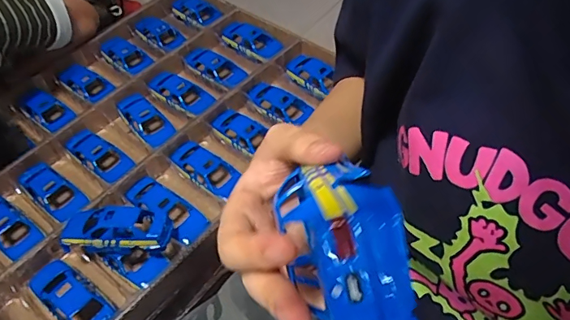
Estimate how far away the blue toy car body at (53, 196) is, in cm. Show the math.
Edge pixels: (26, 170), (77, 212)
Physical span ≈ 9.1 cm
Apparent span = √((77 − 26)² + (212 − 170)²) = 66 px
Focal length ≈ 460 px
Depth = focal length × physical span / apparent span = 460 × 9.1 / 66 = 63.4 cm
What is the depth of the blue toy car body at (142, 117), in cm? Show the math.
Edge pixels: (123, 99), (166, 141)
Physical span ≈ 9.2 cm
Apparent span = √((166 − 123)² + (141 − 99)²) = 60 px
Depth = focal length × physical span / apparent span = 460 × 9.2 / 60 = 70.5 cm
